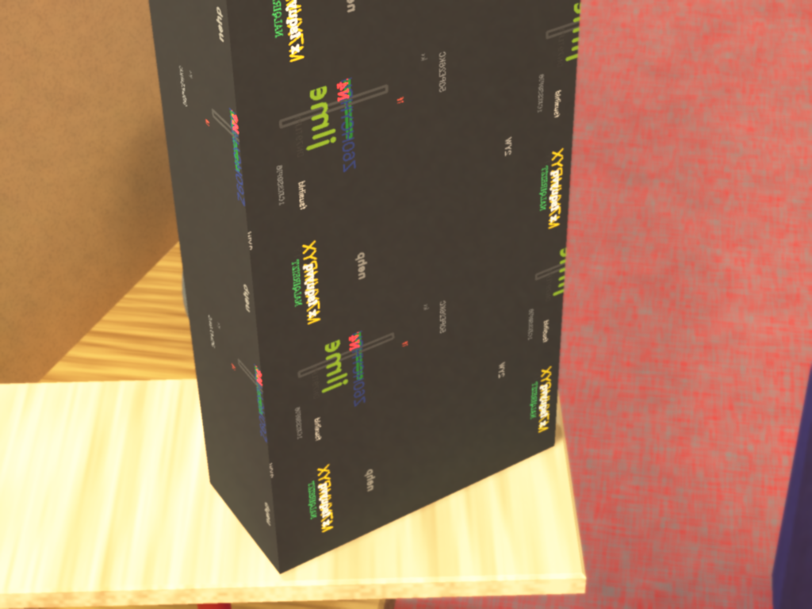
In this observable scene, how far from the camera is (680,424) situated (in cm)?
178.8

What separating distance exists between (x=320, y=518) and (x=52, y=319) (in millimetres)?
352

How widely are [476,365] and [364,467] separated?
0.133ft

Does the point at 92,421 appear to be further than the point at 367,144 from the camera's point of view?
Yes

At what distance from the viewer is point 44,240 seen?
0.721 m

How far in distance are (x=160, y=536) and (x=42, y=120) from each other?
306 millimetres

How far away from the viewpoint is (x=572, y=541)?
17.27 inches

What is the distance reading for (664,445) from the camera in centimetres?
176.2

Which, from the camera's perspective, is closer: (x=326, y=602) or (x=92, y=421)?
(x=92, y=421)

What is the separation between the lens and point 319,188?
0.364 m

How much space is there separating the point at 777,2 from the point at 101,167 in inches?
79.43

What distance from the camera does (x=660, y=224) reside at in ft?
6.867

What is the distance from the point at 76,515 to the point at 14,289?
11.07 inches

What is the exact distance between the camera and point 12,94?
67.2 cm

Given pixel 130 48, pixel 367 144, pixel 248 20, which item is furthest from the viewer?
pixel 130 48

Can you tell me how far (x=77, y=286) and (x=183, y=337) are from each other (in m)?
0.056

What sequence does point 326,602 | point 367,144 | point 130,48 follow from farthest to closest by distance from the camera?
point 130,48 > point 326,602 > point 367,144

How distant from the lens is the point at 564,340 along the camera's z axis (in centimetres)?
190.8

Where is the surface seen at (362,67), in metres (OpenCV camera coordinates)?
(-0.010, -0.053, 0.353)

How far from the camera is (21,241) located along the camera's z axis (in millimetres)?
706

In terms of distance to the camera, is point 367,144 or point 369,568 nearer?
point 367,144

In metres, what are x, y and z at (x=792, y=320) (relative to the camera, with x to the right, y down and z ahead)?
(0.469, 0.020, 1.931)

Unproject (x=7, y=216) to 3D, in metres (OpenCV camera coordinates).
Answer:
(-0.173, -0.038, 0.691)
